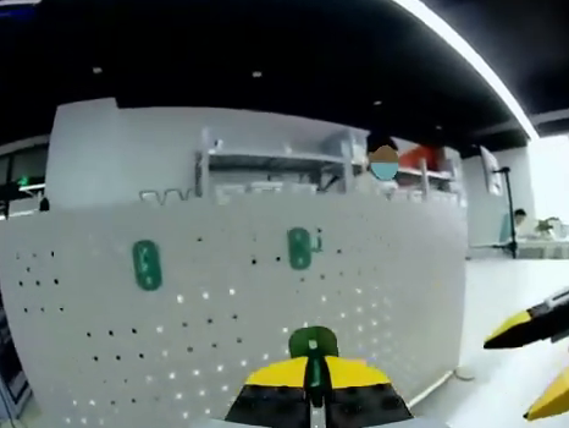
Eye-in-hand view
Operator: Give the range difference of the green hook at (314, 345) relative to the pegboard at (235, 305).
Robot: Approximately -0.124 m
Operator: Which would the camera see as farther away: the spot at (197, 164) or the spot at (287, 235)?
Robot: The spot at (197, 164)
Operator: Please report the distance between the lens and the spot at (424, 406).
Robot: Approximately 0.319 m
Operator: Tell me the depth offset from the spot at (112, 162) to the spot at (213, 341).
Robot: Approximately -2.025 m
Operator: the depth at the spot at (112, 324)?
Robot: Approximately 0.188 m
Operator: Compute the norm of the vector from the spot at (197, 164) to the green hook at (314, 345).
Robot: Approximately 2.769 m
